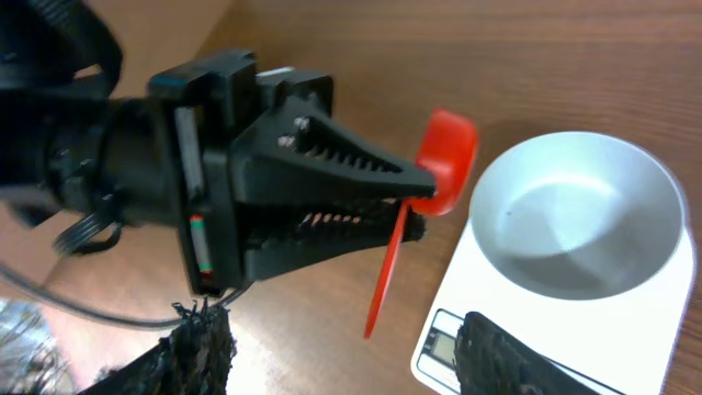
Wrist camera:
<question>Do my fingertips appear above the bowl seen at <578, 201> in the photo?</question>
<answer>No.</answer>
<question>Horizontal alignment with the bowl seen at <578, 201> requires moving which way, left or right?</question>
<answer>Easy: right.</answer>
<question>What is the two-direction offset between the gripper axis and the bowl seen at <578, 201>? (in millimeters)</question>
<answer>The in-plane displacement from the gripper axis to the bowl seen at <578, 201> amounts to 174 millimeters to the right and 44 millimeters down.</answer>
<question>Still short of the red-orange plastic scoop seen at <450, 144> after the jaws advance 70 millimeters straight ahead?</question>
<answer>Yes</answer>
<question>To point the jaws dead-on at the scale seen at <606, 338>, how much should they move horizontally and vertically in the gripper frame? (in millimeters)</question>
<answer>Aligning the claw with the scale seen at <606, 338> in the end effector's frame takes 177 millimeters to the right and 118 millimeters down.</answer>
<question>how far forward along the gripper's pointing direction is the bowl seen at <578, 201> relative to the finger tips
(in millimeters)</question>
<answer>Estimated 172 millimeters.</answer>
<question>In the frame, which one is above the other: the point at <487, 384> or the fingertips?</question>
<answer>The fingertips appear above the point at <487, 384> in the frame.</answer>
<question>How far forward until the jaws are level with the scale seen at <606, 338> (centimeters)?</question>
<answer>I'd say 10.9 centimeters.</answer>
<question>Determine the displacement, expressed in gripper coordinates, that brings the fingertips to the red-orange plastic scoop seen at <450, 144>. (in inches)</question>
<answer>It's 1.9 inches to the right, 1.0 inches up and 3.6 inches forward.</answer>
